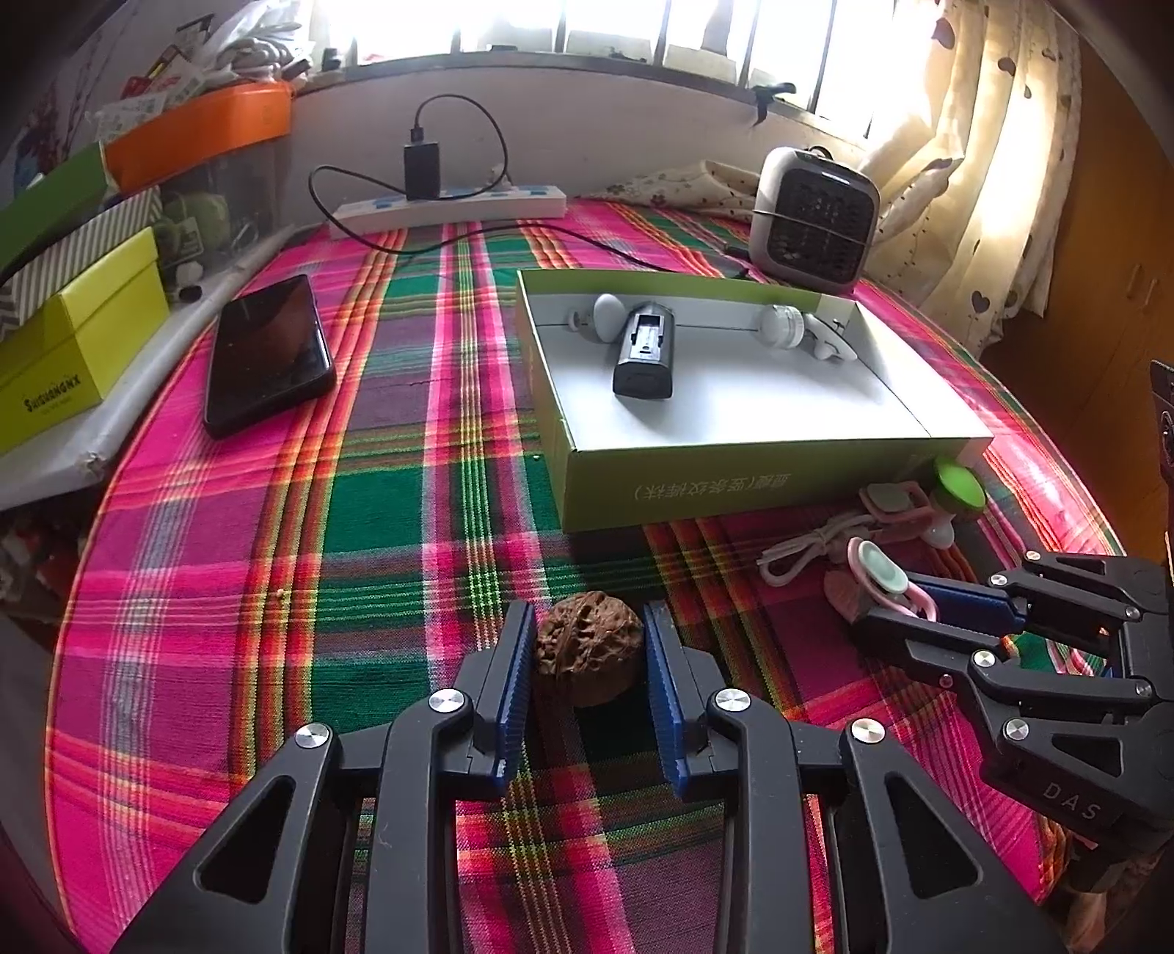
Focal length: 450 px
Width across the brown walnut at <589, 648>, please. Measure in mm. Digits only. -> 28
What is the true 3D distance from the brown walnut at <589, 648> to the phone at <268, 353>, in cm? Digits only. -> 22.6
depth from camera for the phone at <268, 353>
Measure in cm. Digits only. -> 19.2
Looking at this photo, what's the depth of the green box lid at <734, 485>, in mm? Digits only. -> 145
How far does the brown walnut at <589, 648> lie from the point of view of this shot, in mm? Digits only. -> 102
